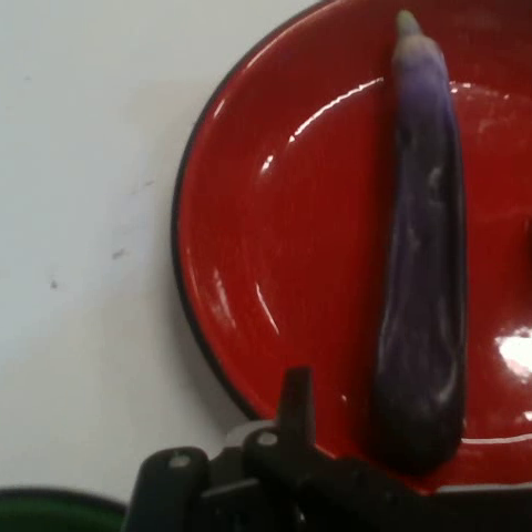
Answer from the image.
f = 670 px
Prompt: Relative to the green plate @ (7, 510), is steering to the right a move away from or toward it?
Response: away from

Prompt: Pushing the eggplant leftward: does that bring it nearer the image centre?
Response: yes

